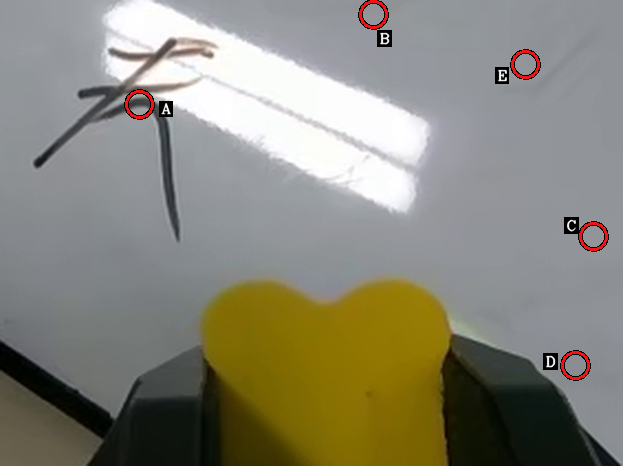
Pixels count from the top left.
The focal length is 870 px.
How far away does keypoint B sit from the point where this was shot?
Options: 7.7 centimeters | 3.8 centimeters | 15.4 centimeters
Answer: 15.4 centimeters
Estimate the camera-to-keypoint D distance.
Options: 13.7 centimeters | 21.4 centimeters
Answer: 13.7 centimeters
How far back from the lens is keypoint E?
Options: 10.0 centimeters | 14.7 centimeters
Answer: 14.7 centimeters
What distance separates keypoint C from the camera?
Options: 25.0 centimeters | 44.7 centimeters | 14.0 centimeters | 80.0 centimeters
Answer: 14.0 centimeters
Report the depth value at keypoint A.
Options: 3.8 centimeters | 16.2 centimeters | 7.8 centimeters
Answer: 16.2 centimeters
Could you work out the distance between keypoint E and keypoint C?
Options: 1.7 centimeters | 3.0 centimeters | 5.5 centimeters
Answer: 3.0 centimeters
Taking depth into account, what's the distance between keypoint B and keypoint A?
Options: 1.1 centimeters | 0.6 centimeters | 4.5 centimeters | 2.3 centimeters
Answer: 4.5 centimeters
